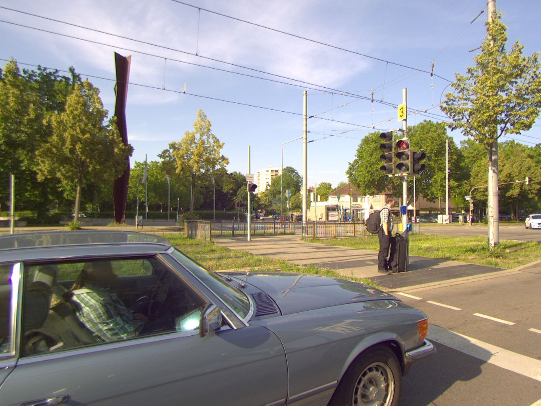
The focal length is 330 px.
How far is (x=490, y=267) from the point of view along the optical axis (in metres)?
8.26

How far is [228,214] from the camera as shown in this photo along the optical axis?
53.1 meters

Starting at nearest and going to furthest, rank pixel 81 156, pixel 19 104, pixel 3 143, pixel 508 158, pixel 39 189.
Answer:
1. pixel 3 143
2. pixel 19 104
3. pixel 81 156
4. pixel 39 189
5. pixel 508 158

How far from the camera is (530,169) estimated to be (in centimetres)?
5685

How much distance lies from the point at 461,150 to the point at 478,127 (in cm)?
6814

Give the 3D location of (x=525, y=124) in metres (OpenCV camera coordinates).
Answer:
(7.16, -2.10, 9.42)

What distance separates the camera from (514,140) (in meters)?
68.5

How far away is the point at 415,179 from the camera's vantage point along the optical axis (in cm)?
5455

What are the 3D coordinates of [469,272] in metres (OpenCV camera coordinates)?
(4.52, 1.51, 7.60)

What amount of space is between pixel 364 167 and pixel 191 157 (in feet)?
108

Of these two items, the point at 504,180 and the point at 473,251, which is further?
the point at 504,180

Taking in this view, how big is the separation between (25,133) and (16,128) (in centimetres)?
92

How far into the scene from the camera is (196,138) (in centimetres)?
2900

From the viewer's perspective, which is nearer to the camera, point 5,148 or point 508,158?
point 5,148

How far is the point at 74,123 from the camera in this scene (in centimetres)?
2387

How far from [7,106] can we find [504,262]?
16.5m

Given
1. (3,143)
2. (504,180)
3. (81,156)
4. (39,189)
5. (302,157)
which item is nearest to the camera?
(3,143)

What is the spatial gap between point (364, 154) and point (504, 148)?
3633 centimetres

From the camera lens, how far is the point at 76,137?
81.1ft

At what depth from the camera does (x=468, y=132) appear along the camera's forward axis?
10664 millimetres

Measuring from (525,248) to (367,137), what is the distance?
44451 millimetres

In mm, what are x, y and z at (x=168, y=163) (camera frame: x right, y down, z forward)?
(-9155, -3371, 29831)

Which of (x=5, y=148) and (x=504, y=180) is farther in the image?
(x=504, y=180)
